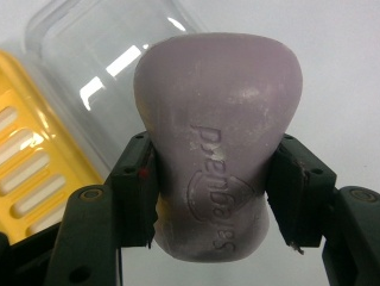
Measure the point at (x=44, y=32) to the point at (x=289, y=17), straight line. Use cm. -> 16.1
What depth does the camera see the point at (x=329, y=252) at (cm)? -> 6.9
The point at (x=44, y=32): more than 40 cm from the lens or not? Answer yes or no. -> no
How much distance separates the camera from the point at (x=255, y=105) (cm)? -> 6.5
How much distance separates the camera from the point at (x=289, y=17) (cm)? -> 16.9
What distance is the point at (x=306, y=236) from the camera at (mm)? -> 74
